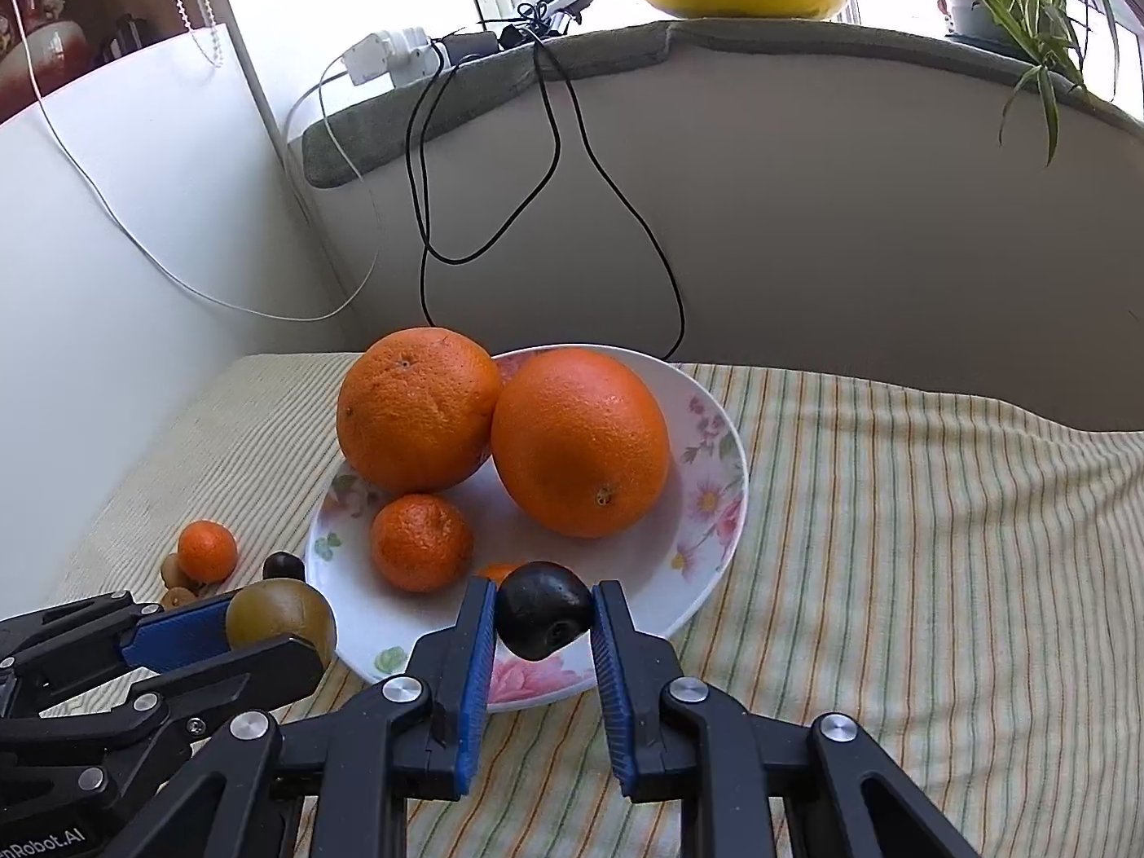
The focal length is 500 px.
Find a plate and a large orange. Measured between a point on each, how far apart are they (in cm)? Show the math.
Plate: at (672, 557), depth ≈ 16.2 cm
Large orange: at (582, 443), depth ≈ 15.6 cm
Offset in the image plane ≈ 4.9 cm
Depth offset = 16.2 - 15.6 = 0.6 cm
Distance = √(offset in the image plane² + depth offset²) = √(4.9² + 0.6²) = 4.9 cm
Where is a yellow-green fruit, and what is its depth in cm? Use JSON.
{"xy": [265, 609], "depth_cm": 11.8}
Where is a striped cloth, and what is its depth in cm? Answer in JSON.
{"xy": [881, 539], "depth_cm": 16.3}
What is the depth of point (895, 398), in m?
0.202
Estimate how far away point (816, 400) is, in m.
0.221
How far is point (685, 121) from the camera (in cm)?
30.5
